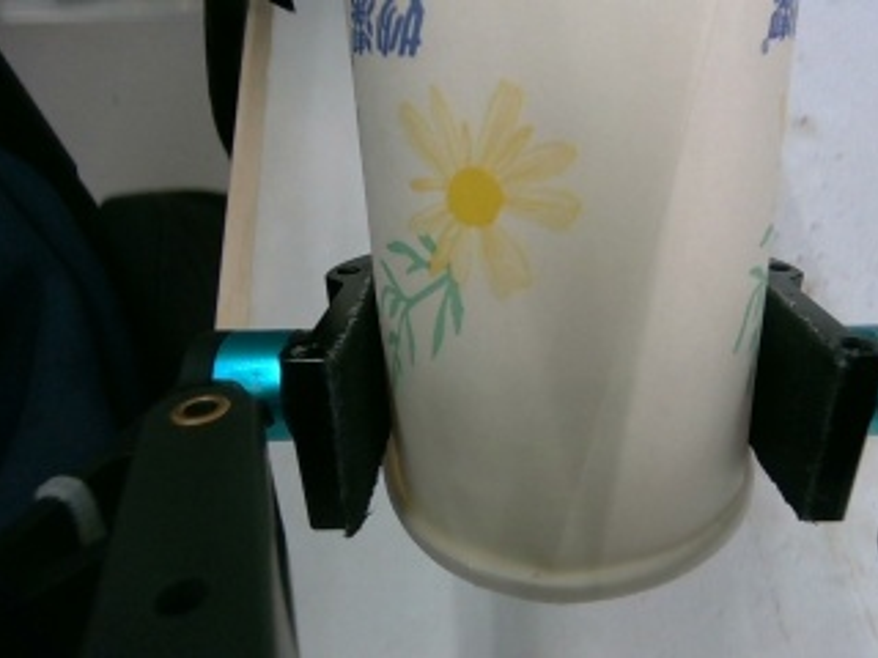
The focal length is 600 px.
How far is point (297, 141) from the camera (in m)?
0.227
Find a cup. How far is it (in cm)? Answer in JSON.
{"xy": [572, 119], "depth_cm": 6.7}
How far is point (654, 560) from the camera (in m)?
0.086
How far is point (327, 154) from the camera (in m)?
0.224
